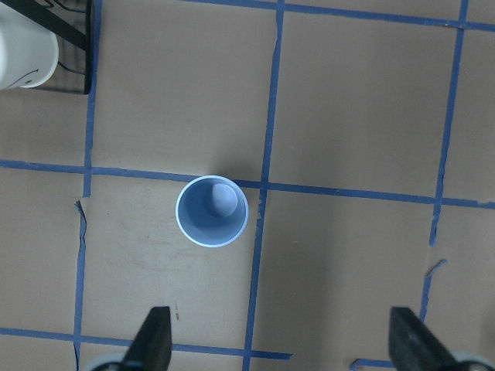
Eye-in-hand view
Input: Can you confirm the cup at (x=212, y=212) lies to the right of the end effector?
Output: no
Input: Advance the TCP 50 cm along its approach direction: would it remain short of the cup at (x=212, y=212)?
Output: no
